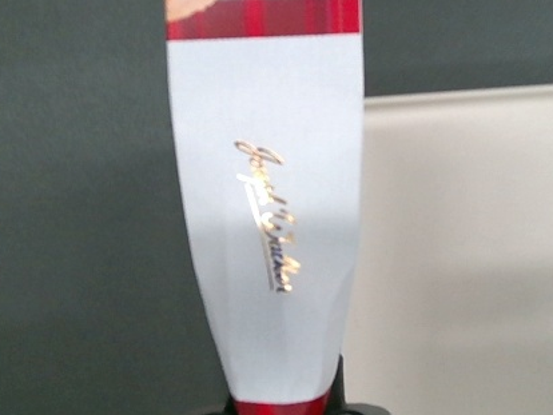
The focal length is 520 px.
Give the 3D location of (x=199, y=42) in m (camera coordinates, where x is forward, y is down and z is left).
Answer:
(0.106, -0.033, 0.015)

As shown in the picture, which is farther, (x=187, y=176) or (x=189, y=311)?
(x=189, y=311)

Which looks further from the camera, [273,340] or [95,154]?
[95,154]

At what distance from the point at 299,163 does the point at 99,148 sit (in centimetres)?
23.9

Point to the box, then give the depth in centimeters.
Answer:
[270, 188], 10.7 centimeters

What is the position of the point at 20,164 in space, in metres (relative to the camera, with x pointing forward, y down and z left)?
(0.322, -0.025, 0.151)

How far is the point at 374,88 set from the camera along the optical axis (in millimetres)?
306

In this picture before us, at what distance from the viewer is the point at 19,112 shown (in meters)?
0.318

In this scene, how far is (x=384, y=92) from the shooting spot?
30.6 cm

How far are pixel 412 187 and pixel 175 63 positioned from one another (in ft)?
0.735

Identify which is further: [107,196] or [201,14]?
[107,196]

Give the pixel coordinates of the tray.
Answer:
[534, 284]

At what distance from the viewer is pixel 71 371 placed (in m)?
0.325

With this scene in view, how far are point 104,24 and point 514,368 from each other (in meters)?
0.321

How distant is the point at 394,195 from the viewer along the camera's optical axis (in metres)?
0.306

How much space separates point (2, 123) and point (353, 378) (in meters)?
0.259

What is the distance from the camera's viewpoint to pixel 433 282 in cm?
30.5

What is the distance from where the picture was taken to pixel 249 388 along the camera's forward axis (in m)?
0.112

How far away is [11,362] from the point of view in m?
0.330
